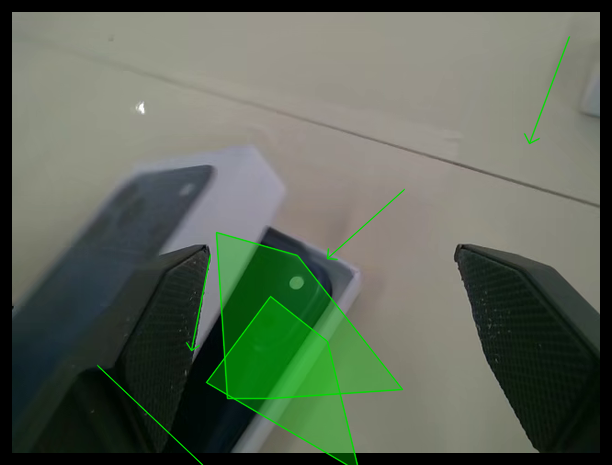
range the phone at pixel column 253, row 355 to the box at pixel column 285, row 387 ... 19 mm
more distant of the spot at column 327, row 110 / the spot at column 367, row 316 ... The spot at column 327, row 110
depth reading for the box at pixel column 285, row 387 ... 147 mm
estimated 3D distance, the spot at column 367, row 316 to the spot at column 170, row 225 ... 93 mm
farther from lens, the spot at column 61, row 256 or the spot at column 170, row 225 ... The spot at column 61, row 256
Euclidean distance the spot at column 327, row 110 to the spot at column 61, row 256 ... 193 mm
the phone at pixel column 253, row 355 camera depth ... 154 mm
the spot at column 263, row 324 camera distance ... 160 mm
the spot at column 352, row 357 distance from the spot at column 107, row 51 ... 382 mm
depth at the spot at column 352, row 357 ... 150 mm
